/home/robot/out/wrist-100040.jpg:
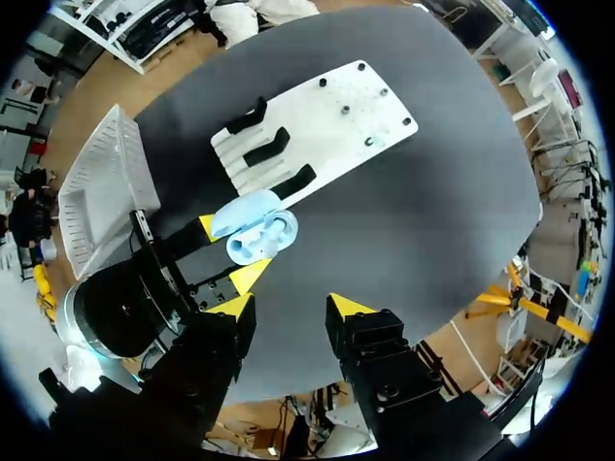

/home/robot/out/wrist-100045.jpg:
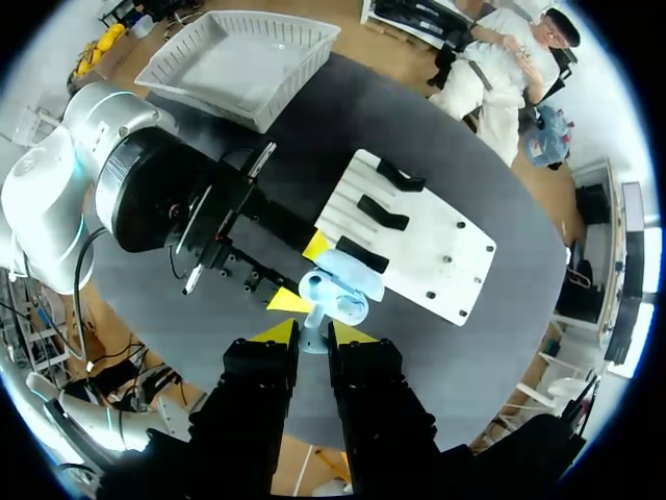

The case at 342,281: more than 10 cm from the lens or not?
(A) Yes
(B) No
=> (A)
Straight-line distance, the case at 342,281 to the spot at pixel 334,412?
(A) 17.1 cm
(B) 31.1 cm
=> (B)
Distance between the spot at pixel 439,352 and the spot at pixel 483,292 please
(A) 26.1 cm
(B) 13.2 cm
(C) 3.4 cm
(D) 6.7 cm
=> (B)
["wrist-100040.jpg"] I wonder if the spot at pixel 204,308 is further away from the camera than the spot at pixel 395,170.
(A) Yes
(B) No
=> (B)
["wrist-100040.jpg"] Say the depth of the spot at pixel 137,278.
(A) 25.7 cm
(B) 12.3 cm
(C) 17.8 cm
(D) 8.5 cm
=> (B)
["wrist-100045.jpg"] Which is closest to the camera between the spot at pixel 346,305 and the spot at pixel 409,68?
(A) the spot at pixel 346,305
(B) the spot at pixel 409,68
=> (A)
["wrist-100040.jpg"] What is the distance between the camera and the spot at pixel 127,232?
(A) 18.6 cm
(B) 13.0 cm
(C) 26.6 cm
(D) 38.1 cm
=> (C)
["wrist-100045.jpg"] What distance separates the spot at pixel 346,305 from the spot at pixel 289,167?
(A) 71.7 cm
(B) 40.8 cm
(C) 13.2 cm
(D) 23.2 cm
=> (D)
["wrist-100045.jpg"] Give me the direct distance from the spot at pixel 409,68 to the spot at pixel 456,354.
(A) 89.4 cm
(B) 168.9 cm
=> (B)
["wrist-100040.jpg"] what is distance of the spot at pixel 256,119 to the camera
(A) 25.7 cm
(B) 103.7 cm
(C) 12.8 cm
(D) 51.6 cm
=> (A)
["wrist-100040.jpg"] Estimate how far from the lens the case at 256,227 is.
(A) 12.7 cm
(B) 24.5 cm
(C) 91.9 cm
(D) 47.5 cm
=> (A)
